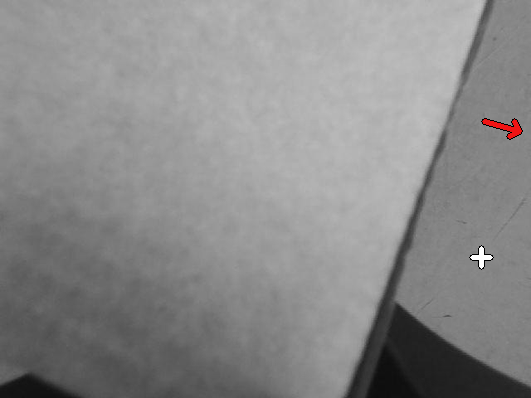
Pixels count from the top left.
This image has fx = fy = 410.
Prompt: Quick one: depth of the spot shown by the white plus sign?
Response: ~9.6in

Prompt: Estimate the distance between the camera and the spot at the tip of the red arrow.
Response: ~9.9in

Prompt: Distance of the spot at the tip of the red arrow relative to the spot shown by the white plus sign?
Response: ~3.1in

